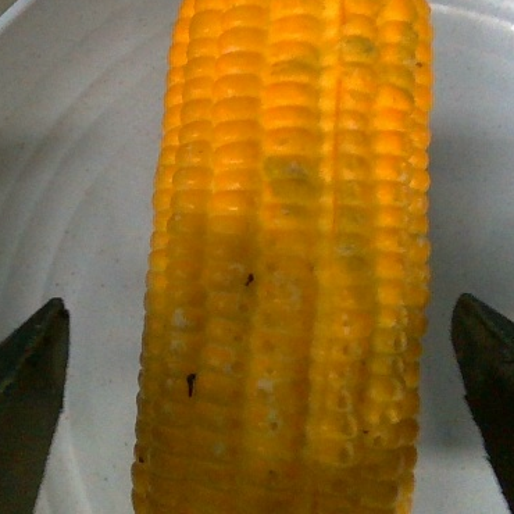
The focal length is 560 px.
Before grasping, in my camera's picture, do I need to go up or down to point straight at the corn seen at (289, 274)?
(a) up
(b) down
(a)
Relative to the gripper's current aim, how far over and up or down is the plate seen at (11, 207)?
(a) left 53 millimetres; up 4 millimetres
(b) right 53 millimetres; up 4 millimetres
(a)
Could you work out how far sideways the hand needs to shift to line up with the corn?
Right 4 millimetres
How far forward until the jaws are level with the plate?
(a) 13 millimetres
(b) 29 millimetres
(b)
